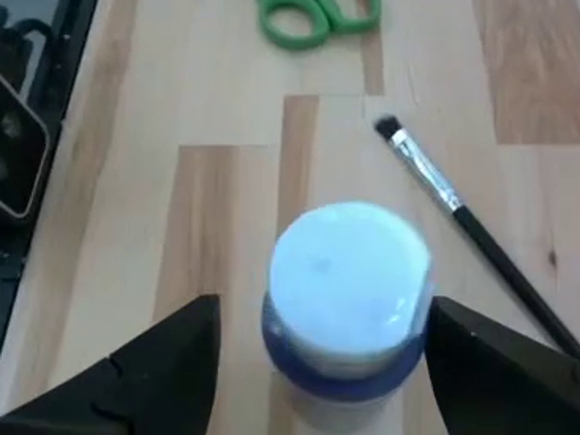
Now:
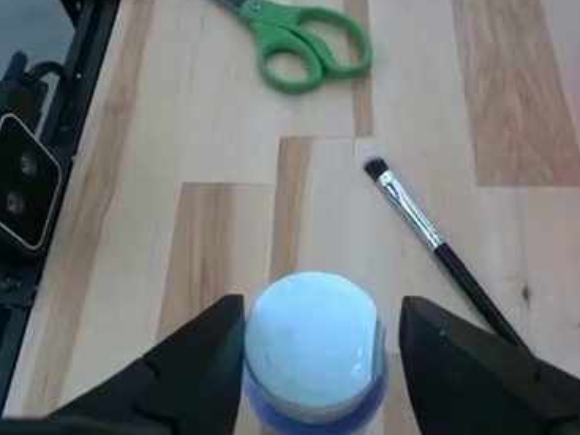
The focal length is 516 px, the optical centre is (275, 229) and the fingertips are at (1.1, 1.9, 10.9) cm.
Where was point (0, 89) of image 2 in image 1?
out of view
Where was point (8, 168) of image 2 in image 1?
out of view
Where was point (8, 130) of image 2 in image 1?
out of view
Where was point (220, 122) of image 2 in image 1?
[219, 81]
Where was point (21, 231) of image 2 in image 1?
[5, 198]
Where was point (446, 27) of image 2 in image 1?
out of view
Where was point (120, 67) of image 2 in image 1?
[111, 25]
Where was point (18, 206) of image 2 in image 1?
[0, 171]
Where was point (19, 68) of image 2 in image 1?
[0, 23]
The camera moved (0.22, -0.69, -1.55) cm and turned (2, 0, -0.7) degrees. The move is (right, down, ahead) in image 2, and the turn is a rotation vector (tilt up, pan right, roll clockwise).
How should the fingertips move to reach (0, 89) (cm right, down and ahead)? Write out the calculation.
Match in image 1: out of view, so can't triangulate
Depth ≈ 21.9 cm
Right of the camera = (x − centre x) × depth ÷ focal length = (0 − 275) × 21.9 ÷ 516 = -11.7 cm
Down from the camera = (y − centre y) × depth ÷ focal length = (89 − 229) × 21.9 ÷ 516 = -5.9 cm
From the fingertips = (right, down, depth) − fingertips = (-11.7, -5.9, 21.9) − (1.1, 1.9, 10.9) = (-12.8, -7.8, 11.0) cm
Is that point where the fingertips would close? no
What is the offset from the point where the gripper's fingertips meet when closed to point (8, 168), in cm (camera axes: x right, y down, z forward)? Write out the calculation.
Match in image 1: out of view, so can't triangulate
Depth ≈ 19.3 cm
Right of the camera = (x − centre x) × depth ÷ focal length = (8 − 275) × 19.3 ÷ 516 = -10.0 cm
Down from the camera = (y − centre y) × depth ÷ focal length = (168 − 229) × 19.3 ÷ 516 = -2.3 cm
From the fingertips = (right, down, depth) − fingertips = (-10.0, -2.3, 19.3) − (1.1, 1.9, 10.9) = (-11.1, -4.2, 8.4) cm
Is that point where the fingertips would close? no
